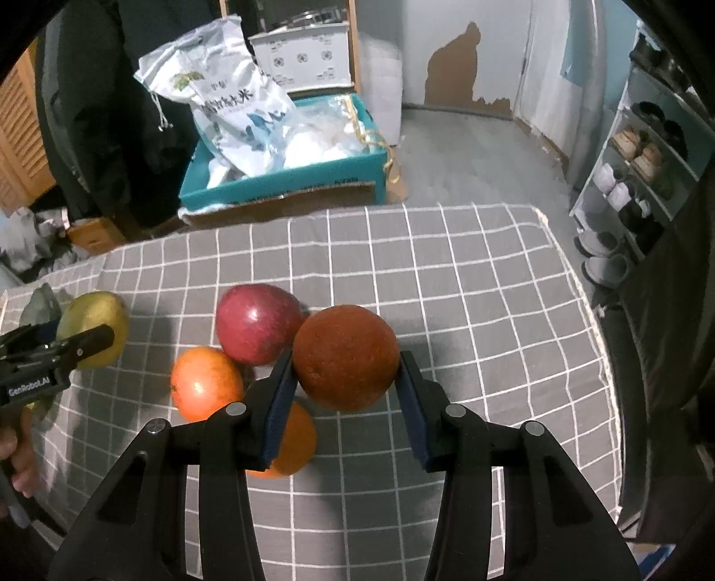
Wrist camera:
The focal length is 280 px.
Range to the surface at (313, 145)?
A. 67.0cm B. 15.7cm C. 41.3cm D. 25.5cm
C
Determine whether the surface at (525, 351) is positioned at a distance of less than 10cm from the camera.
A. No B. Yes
A
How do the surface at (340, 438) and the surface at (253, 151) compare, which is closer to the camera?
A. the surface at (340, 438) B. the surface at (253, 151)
A
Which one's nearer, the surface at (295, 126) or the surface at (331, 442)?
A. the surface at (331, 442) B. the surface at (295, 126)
A
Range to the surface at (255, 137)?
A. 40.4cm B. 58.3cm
A
